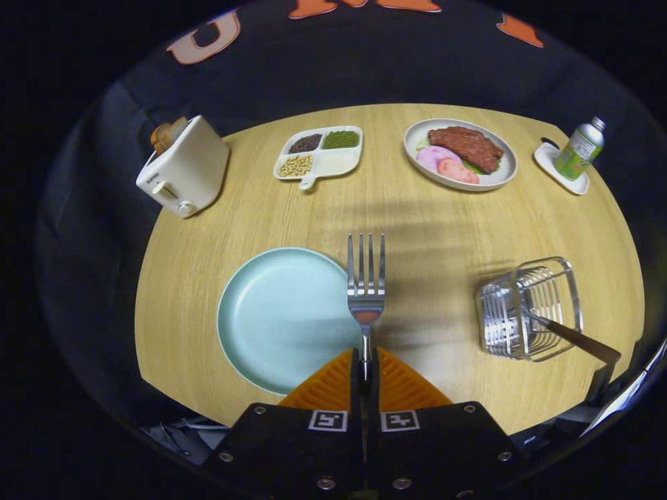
Who's farther from the camera here, the empty plate near (277, 316) or the surface at (432, 344)?
Answer: empty plate near (277, 316)
I'd like to know which is nearer the camera: the surface at (432, 414) or the surface at (367, 192).
Answer: surface at (432, 414)
Which one is closer to the lens, the surface at (414, 246) or the surface at (378, 387), in this image?
Answer: surface at (378, 387)
Judging by depth only, is the surface at (424, 335) nearer to the viewer than the surface at (252, 189)?
Answer: yes
Estimate the real-world distance between the surface at (432, 414) and the empty plate near (277, 316). Answer in cm. Roughly is fine.
Answer: 26
